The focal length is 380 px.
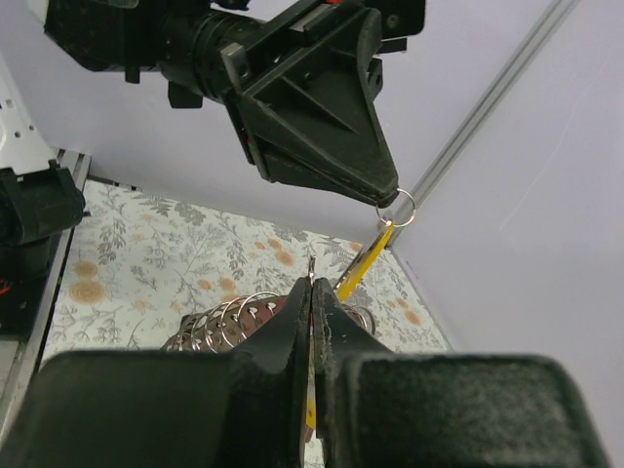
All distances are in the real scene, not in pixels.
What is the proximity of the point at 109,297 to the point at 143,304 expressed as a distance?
0.140ft

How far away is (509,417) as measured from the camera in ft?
0.101

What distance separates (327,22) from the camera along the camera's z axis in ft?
0.647

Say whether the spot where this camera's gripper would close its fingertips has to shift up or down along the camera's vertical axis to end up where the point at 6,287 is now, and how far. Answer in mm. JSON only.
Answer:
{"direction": "down", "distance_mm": 36}

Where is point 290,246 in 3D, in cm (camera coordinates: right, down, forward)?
(-5.2, 1.6, 79.2)

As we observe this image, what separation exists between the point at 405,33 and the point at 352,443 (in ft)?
0.903

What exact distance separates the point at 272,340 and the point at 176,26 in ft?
0.762

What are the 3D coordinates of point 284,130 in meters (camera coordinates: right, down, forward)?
(-0.014, -0.049, 0.174)

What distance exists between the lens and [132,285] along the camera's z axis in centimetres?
52.8

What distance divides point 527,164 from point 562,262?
209 mm

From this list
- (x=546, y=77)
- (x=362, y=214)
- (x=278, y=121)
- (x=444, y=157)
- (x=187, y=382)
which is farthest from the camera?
(x=362, y=214)

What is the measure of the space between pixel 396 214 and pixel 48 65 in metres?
0.789

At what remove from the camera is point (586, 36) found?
0.699 metres

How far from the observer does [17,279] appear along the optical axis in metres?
0.436

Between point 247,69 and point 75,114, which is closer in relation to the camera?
point 247,69

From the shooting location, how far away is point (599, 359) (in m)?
0.594

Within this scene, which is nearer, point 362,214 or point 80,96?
point 80,96

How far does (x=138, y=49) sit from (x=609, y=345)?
0.728 m

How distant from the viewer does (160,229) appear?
0.640 meters

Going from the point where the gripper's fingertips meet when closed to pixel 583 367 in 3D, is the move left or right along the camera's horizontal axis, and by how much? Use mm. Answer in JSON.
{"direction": "right", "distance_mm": 435}

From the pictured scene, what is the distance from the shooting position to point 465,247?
845mm

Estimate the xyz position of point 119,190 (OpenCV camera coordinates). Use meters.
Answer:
(-0.345, -0.084, 0.668)

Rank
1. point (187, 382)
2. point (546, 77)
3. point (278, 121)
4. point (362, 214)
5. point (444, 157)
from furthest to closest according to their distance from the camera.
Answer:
1. point (362, 214)
2. point (444, 157)
3. point (546, 77)
4. point (278, 121)
5. point (187, 382)

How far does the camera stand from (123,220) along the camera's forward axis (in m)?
0.615

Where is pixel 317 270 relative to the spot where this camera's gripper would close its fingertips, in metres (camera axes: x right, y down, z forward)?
(0.005, 0.046, 0.622)

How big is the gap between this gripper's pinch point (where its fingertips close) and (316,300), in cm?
3.2
